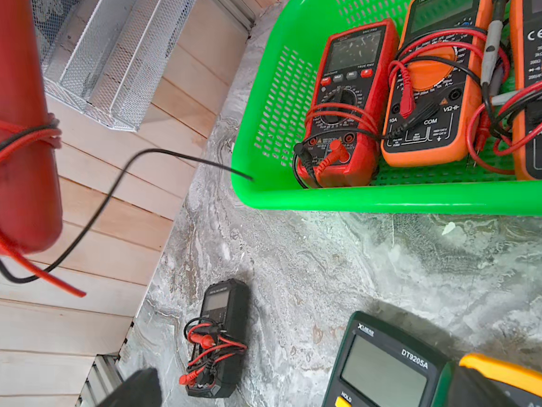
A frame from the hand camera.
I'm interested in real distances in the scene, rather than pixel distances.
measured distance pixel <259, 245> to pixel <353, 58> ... 9.6 inches
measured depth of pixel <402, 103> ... 10.4 inches
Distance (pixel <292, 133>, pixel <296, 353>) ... 9.1 inches
